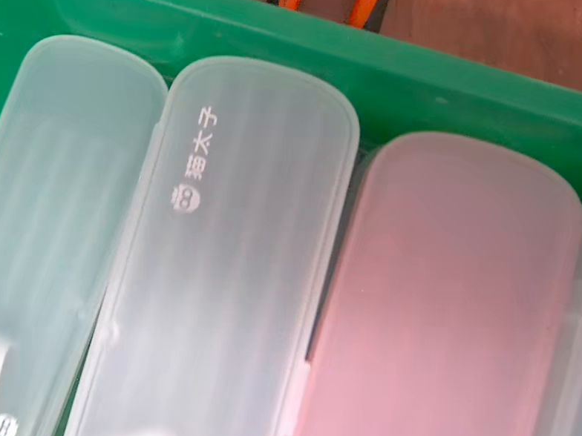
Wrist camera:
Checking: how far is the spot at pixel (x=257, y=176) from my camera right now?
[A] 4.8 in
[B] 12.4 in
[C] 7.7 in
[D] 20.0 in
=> [C]
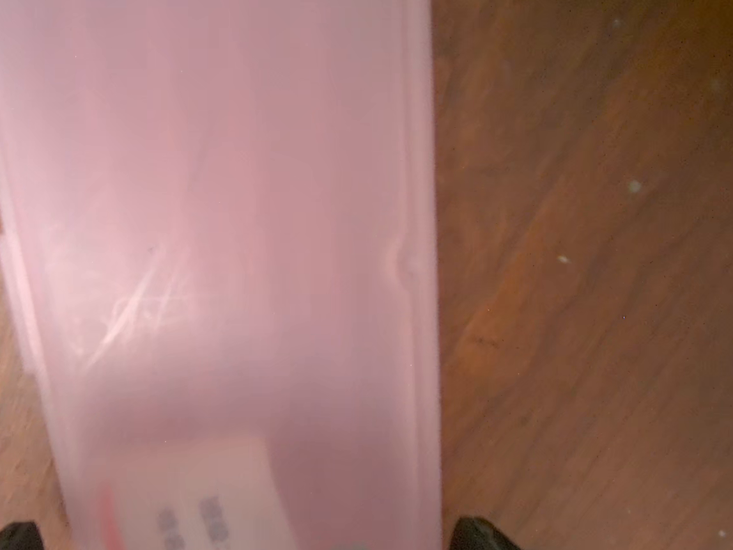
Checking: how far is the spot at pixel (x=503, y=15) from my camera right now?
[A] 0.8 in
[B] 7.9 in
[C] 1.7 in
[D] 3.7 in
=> [D]
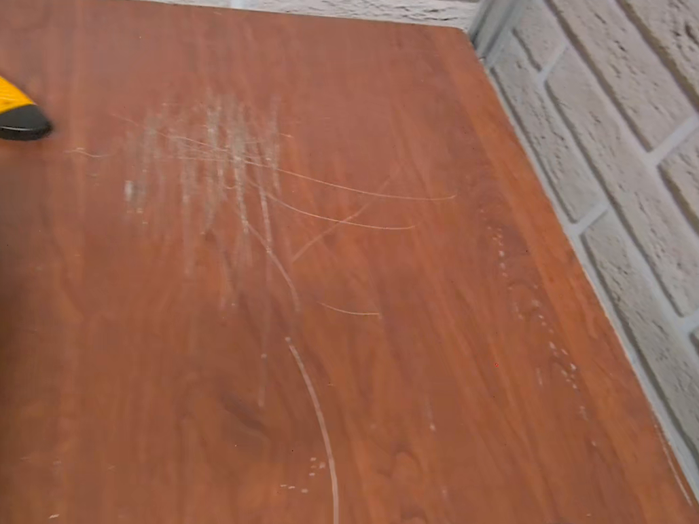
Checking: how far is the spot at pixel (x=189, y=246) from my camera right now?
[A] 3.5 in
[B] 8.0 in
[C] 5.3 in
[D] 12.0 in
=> [D]
